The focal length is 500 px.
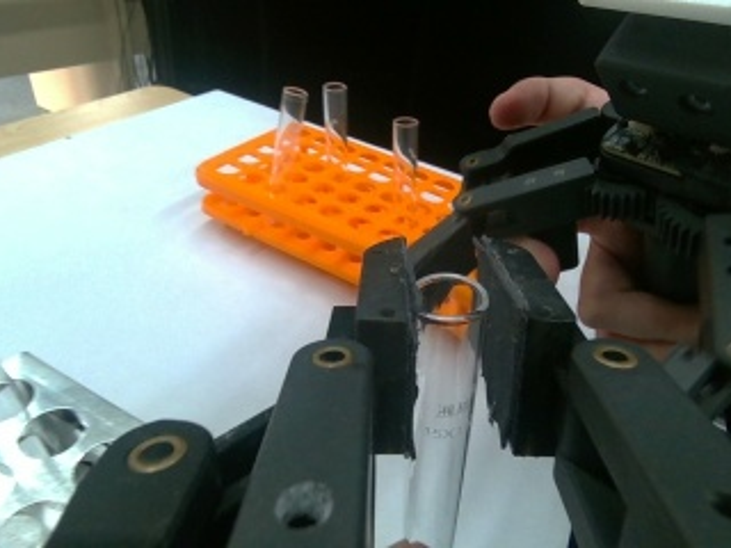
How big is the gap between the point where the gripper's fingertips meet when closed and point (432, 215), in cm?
23.9

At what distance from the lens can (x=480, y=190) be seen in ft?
0.578

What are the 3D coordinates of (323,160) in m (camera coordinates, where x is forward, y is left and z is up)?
(0.399, 0.033, 0.090)

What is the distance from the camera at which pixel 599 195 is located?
0.520ft

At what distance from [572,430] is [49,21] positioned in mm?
1853

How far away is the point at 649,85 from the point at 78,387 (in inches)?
8.06

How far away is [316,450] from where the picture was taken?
57 mm

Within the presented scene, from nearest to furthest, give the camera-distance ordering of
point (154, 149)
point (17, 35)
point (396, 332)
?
1. point (396, 332)
2. point (154, 149)
3. point (17, 35)

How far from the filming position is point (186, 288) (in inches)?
13.01

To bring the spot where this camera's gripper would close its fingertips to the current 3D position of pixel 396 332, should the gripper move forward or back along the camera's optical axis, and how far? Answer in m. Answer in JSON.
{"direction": "back", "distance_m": 0.032}

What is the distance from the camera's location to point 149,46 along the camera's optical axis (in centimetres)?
134.6

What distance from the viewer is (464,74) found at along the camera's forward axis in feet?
3.335

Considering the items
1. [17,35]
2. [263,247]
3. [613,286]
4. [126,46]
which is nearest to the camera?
[613,286]

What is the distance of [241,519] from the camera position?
4.9 cm

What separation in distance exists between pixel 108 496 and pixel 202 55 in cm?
148.7

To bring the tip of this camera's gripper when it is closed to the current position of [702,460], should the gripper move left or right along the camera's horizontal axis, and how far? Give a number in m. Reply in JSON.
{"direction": "right", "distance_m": 0.021}

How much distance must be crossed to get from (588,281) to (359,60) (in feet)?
3.529

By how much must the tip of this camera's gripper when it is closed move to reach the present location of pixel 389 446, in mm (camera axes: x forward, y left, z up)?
(-25, 12, -28)

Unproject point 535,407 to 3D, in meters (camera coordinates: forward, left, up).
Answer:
(0.079, -0.028, -0.022)

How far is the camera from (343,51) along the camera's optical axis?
3.852 feet

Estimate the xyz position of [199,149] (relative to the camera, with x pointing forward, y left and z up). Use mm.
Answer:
(486, 159, 120)

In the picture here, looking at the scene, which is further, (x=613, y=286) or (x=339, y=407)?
(x=613, y=286)

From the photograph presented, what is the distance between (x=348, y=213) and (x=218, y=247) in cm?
10.4

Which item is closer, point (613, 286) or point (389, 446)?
point (389, 446)

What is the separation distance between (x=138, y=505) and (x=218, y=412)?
0.716ft

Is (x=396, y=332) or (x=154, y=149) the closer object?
(x=396, y=332)

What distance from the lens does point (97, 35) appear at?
159.8cm
